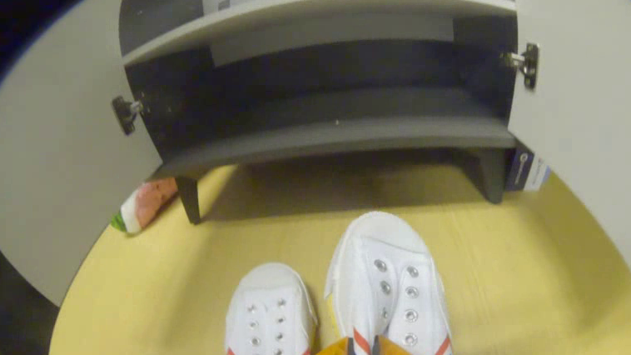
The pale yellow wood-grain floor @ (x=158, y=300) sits 30.6 centimetres from the camera.
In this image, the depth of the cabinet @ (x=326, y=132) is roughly 32.3 centimetres.
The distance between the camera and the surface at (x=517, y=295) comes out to 20.5 centimetres.
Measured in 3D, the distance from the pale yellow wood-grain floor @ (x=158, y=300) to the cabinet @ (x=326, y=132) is 35.3 centimetres.
